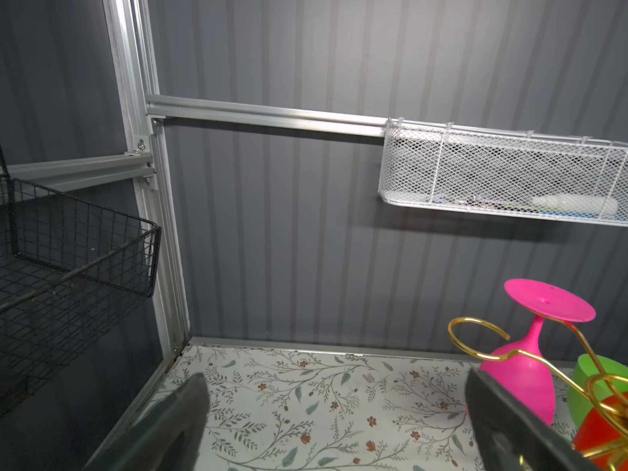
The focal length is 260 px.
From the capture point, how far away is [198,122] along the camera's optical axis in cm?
50.7

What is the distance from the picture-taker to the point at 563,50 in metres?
0.404

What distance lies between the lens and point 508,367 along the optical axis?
0.269m

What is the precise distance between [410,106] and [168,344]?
0.696 meters

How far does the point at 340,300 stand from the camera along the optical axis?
60.5cm

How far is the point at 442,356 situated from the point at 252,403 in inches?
16.66

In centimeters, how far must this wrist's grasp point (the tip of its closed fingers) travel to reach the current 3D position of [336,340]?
58.4

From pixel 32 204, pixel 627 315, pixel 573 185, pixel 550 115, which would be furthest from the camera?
pixel 627 315

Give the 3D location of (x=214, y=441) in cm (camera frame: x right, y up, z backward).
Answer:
(-15.5, -30.3, -43.1)

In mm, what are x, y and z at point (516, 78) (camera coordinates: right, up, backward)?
(351, 254, -424)

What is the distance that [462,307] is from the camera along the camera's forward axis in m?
0.582

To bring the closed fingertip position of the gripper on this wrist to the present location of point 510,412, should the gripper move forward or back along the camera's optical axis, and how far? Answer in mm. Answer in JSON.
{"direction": "back", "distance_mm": 26}

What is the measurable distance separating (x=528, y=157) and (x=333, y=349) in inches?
20.07

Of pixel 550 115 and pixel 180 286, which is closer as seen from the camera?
pixel 550 115

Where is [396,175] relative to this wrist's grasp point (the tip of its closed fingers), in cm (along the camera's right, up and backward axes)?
(11.6, 13.4, -29.0)

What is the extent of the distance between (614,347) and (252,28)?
1.028m

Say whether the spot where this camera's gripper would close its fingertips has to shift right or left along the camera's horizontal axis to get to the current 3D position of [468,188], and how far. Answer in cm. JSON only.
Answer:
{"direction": "right", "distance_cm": 22.5}

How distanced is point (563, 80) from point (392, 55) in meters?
0.300

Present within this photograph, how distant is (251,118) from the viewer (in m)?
0.472

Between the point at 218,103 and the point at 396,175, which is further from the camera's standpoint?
the point at 218,103

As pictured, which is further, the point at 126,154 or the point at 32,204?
the point at 126,154

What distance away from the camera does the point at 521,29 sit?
0.401m

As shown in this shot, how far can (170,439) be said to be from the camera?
0.077m

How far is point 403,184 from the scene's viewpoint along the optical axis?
1.260 feet

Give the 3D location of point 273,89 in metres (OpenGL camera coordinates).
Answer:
(-0.069, 0.241, -0.476)

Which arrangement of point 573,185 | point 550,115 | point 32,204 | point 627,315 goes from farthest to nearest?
point 627,315
point 550,115
point 573,185
point 32,204

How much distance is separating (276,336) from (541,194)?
1.977 ft
